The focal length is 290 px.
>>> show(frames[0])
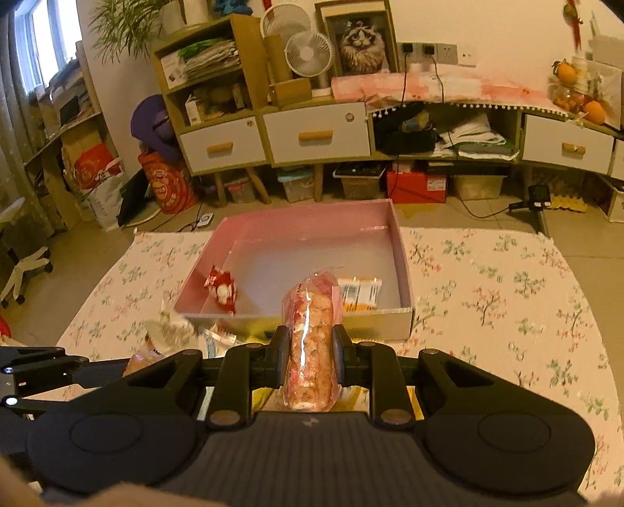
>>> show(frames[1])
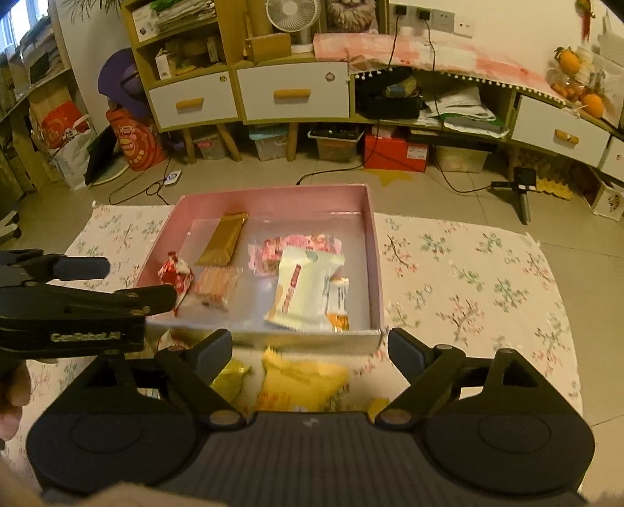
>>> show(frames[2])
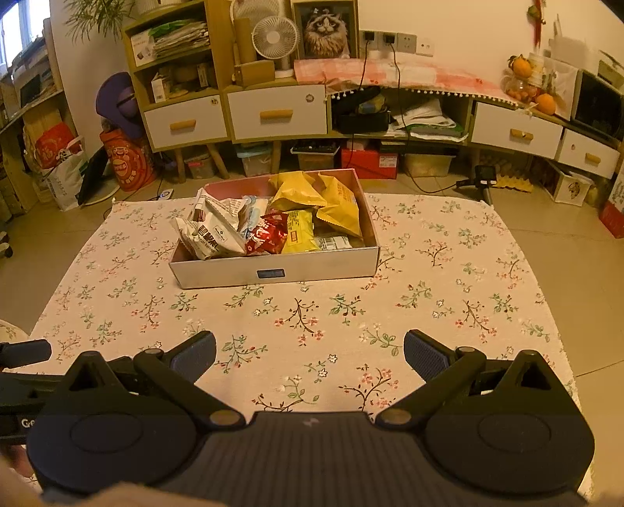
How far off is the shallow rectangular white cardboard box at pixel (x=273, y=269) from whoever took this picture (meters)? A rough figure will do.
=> Around 0.33 meters.
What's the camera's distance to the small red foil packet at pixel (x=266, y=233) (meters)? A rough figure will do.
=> Looks like 0.33 meters.
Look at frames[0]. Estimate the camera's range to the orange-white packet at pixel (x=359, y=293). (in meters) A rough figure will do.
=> That's 0.30 meters.
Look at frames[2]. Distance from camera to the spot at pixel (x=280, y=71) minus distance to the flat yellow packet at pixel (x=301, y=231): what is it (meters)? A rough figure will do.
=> The spot at pixel (x=280, y=71) is 0.61 meters farther back.
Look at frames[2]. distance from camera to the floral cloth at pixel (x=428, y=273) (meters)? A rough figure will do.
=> Around 0.35 meters.
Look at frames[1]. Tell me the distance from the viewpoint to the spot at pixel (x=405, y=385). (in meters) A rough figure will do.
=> It's about 0.23 meters away.
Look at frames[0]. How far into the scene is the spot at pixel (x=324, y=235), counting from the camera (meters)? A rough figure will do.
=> Close to 0.42 meters.
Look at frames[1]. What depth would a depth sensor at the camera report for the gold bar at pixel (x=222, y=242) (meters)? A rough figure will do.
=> It's about 0.34 meters away.
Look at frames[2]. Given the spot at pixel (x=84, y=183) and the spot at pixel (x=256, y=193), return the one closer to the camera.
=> The spot at pixel (x=256, y=193) is closest.
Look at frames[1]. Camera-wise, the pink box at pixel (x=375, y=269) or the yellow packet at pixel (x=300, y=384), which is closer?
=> The yellow packet.
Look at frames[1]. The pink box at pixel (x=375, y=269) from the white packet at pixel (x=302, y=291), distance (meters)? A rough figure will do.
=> I'd say 0.07 meters.
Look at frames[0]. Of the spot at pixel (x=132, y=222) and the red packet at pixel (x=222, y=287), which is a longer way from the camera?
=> the spot at pixel (x=132, y=222)
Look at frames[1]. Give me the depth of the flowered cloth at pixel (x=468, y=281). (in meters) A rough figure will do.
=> 0.30 meters.
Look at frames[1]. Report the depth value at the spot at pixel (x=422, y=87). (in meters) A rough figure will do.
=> It's about 0.78 meters away.
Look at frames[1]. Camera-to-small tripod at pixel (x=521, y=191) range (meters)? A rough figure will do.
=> Depth: 0.75 meters.
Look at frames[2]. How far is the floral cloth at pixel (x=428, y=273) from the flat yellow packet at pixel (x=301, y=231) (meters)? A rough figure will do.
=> Somewhere around 0.17 meters.
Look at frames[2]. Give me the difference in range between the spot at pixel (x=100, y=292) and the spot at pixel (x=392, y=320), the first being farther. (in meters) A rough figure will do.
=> Approximately 0.06 meters.
